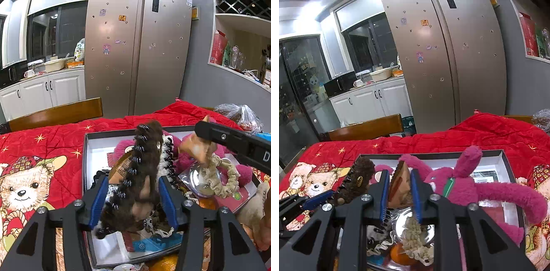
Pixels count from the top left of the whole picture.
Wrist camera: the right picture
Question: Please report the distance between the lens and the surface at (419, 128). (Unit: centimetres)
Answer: Approximately 126.4 centimetres

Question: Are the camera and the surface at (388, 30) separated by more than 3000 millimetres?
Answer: Nope

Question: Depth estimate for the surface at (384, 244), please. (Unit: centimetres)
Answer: Approximately 11.2 centimetres

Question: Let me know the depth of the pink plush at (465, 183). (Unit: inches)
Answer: Approximately 5.6 inches

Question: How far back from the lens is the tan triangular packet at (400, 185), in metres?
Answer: Approximately 0.106 metres

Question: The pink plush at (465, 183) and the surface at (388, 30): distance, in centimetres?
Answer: Approximately 206.6 centimetres

